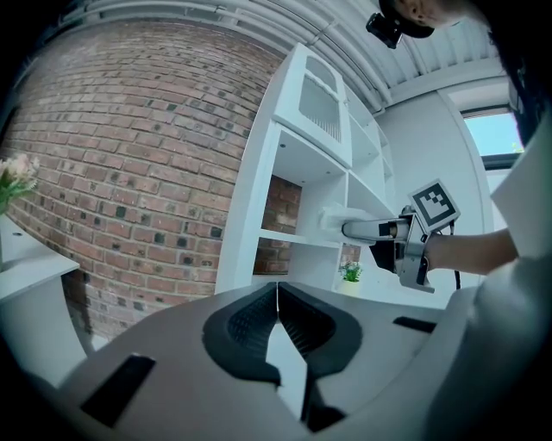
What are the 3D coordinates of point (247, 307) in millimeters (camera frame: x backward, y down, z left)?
(-68, 53, 17)

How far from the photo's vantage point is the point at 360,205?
68.6cm

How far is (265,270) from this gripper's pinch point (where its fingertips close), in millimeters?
499

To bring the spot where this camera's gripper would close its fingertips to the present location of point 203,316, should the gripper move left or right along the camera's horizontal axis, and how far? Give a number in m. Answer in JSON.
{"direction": "left", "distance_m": 0.045}

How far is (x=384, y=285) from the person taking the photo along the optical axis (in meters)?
0.68

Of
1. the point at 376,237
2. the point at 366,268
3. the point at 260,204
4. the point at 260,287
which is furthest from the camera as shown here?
the point at 366,268

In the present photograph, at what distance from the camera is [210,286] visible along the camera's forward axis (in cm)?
45.3

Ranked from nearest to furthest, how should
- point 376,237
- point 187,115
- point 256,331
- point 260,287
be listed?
point 256,331 < point 260,287 < point 376,237 < point 187,115

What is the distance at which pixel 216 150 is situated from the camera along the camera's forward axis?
18.36 inches

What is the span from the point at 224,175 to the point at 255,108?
1.345 ft

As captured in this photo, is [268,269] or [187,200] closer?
[187,200]

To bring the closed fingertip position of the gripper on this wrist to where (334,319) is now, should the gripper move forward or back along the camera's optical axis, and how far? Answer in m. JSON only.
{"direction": "back", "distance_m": 0.059}

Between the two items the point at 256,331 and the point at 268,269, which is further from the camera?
the point at 268,269

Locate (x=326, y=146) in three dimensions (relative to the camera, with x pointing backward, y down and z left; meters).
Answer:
(-0.312, -0.198, -0.136)

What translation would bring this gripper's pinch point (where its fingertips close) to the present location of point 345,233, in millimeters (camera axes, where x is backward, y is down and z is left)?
(-92, -30, -108)

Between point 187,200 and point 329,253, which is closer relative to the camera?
point 329,253

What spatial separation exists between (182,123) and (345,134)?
24.55 inches

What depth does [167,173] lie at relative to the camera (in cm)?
37.8

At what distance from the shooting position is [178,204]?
403mm

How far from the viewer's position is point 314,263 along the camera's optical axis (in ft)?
1.36

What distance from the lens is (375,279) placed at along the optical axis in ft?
2.43

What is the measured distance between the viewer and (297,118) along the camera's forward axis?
10.50 inches

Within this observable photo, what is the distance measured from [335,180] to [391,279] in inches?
31.86

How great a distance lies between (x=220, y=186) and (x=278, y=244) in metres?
0.36

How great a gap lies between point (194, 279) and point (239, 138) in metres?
0.62

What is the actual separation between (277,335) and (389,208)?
0.85m

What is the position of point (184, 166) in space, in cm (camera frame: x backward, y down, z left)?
(-40.7, -19.9, 34.2)
